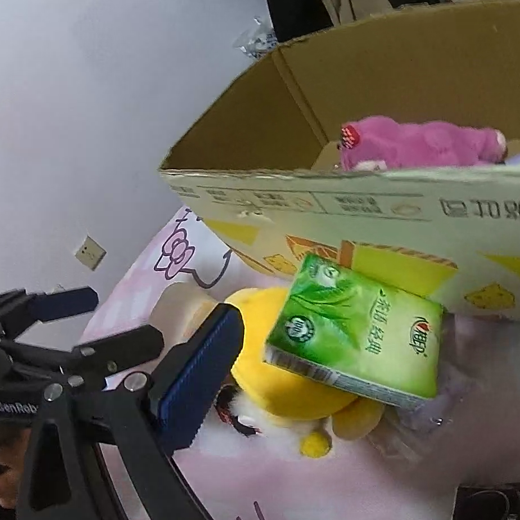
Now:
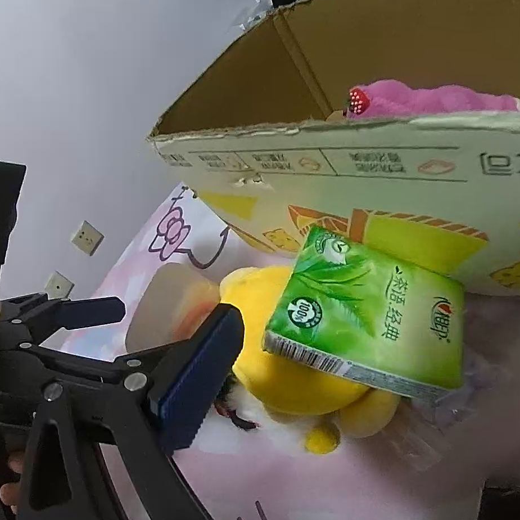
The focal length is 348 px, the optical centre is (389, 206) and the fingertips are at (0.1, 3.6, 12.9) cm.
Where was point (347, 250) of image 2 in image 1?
[337, 275]
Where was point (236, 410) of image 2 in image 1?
[238, 416]
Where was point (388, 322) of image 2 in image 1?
[371, 338]
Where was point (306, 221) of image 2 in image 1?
[302, 249]
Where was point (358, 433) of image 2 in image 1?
[348, 437]
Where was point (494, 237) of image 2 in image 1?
[462, 265]
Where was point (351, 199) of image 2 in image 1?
[339, 232]
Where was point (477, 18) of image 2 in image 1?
[461, 56]
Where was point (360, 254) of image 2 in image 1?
[348, 279]
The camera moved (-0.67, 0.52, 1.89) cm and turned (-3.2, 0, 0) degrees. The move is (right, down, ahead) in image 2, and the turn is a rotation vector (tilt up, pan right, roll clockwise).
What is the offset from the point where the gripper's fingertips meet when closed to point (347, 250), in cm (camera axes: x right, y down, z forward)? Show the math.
Match in image 1: (337, 275)
Lens distortion: small
With the camera's turn undone = (337, 275) rotated by (3.2, 0, 0) degrees = (337, 255)
Shift in x = 337 - 347 = -10 px
Pixels from centre = 337 - 389 = -52 px
Depth = (focal length · move right - pixels from centre · move ahead) / shift = (348 · (-0.67) - (-52) · 1.89) / (-10) = (-233.16 - (-98.28)) / (-10) = -134.88 / (-10) = 13.5 cm
Right of the camera = (x - centre x) · depth / focal length = (347 - 389) · 13.5 / 348 = -1.6 cm
Down from the camera = (y - centre y) · depth / focal length = (250 - 206) · 13.5 / 348 = 1.7 cm
From the fingertips = (right, down, depth) - fingertips = (-1.6, 1.7, 13.5) - (0.1, 3.6, 12.9) = (-1.7, -1.9, 0.6) cm
Is that point where the fingertips would close? maybe
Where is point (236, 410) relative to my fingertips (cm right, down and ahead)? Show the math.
Match in image 1: (238, 416)
Lens distortion: too large to triangulate
Depth ≈ 15.7 cm
Right of the camera ≈ -8.6 cm
Down from the camera ≈ 11.5 cm
From the fingertips = (right, down, depth) - fingertips = (-8.6, 11.5, 15.7) - (0.1, 3.6, 12.9) = (-8.7, 7.9, 2.8) cm
Is that point where the fingertips would close? no
